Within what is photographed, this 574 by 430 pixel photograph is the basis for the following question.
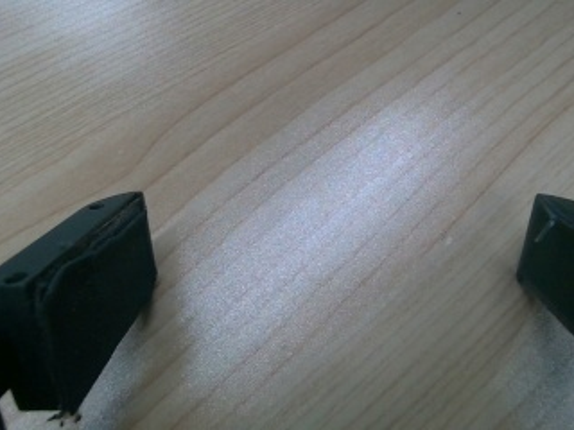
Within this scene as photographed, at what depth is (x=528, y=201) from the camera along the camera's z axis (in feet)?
0.343

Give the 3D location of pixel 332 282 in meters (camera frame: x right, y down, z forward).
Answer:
(0.012, 0.017, 0.098)

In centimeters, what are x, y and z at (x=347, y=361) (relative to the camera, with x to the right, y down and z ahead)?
(1.4, 3.5, 9.1)

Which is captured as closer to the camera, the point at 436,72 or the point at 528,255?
the point at 528,255

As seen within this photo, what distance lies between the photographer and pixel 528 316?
0.305 ft

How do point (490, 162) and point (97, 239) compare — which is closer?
point (97, 239)

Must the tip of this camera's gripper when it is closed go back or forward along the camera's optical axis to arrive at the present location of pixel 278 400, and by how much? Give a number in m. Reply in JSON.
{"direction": "back", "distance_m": 0.022}

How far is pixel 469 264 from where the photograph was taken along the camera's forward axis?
0.099 m

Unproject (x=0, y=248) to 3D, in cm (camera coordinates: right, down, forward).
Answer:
(-7.4, 0.9, 10.5)

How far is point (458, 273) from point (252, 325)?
54 millimetres

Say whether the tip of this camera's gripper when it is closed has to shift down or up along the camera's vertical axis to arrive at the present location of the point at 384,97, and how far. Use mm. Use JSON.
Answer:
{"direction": "up", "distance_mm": 39}

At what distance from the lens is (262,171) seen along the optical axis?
0.365ft

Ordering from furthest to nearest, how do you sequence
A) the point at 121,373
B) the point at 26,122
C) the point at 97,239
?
the point at 26,122, the point at 121,373, the point at 97,239

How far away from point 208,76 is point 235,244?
0.188ft

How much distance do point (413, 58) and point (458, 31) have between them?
2.1cm

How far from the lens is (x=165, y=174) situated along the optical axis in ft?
0.367

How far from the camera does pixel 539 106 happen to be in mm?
117

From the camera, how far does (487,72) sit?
0.401 ft

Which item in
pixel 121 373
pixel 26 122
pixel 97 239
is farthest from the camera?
pixel 26 122

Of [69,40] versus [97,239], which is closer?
[97,239]

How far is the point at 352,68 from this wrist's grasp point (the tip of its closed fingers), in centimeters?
5.1

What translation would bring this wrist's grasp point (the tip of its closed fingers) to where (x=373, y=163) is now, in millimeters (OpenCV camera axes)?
(8, -17, 0)

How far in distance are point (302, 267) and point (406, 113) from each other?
0.058 metres

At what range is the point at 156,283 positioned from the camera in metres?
0.101

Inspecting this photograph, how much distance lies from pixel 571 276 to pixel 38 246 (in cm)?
9.1

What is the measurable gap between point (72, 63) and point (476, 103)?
0.423 feet

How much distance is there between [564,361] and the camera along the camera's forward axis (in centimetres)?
8.9
